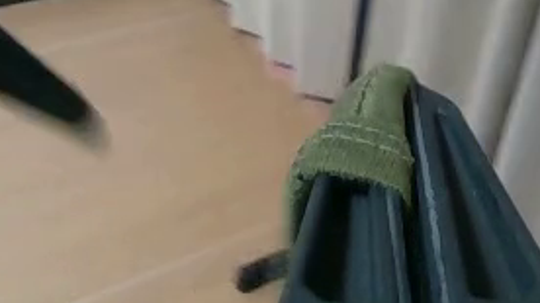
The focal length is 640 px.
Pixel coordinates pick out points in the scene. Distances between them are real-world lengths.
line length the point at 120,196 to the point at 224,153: 0.2 m
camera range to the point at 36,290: 1.1 m
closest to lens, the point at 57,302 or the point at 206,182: The point at 57,302
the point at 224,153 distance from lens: 1.4 m
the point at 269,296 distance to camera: 1.1 m
